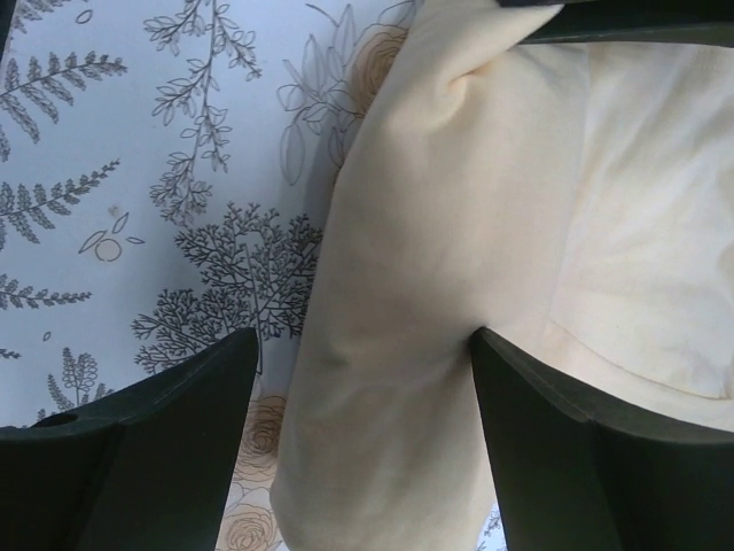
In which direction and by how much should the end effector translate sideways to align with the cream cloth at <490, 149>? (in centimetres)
Something like 3.9 cm right.

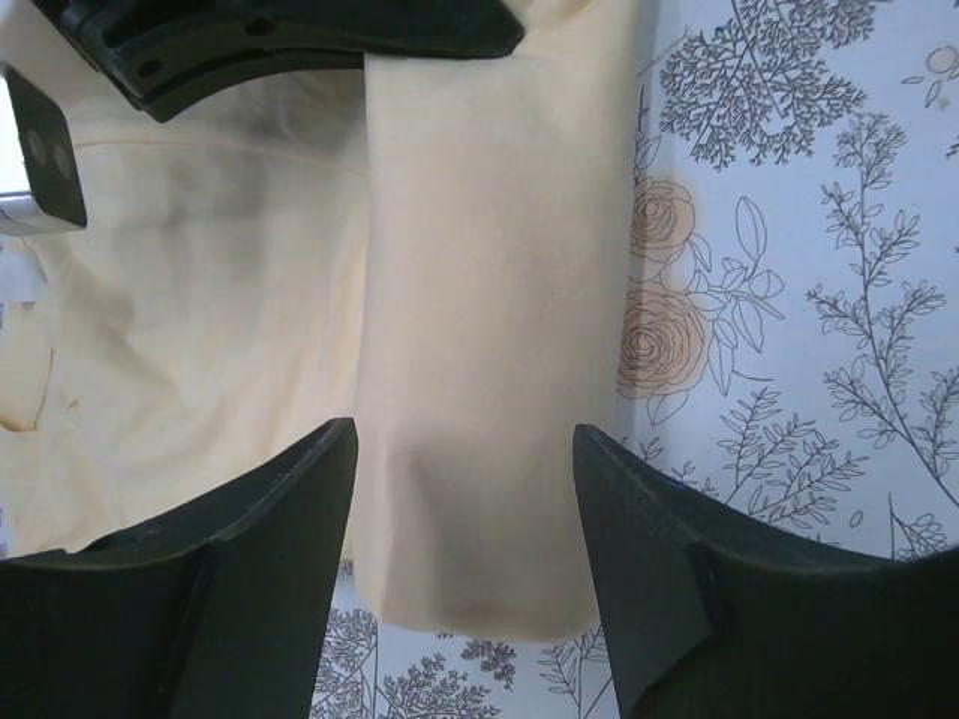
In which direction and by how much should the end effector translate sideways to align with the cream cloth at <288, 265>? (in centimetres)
Something like 7.3 cm left.

